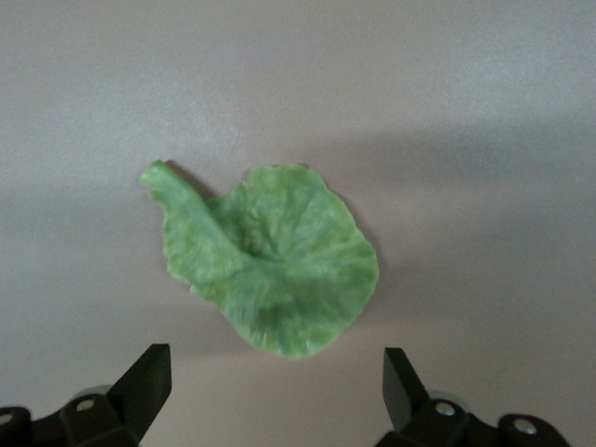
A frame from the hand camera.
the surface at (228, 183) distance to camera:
21.4 centimetres
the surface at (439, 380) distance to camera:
23.7 centimetres
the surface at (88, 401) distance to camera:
10.8 centimetres
